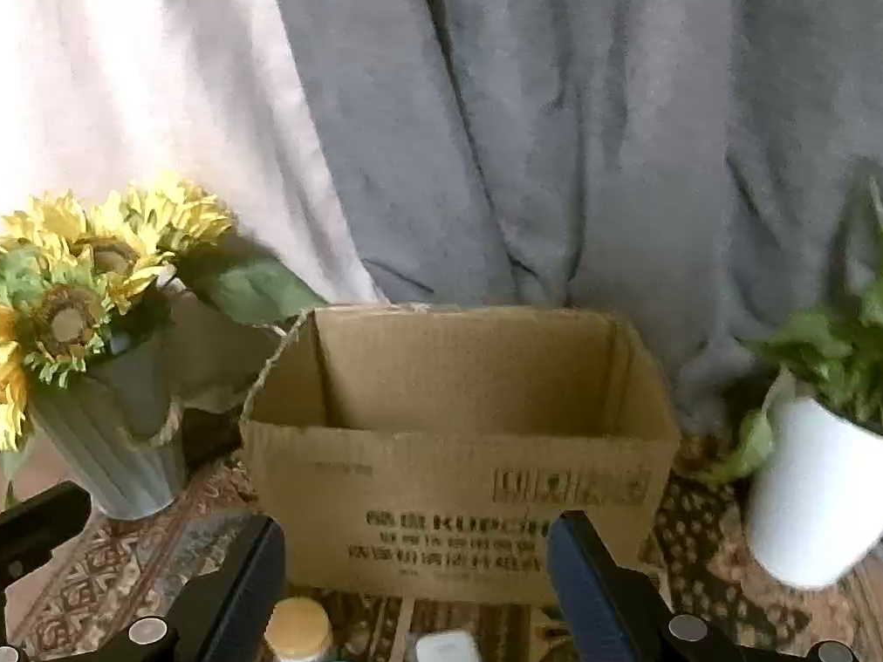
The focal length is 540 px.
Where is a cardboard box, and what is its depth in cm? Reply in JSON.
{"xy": [417, 447], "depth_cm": 25.9}
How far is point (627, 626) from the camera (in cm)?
7.6
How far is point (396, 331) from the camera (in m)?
0.387
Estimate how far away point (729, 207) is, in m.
0.386
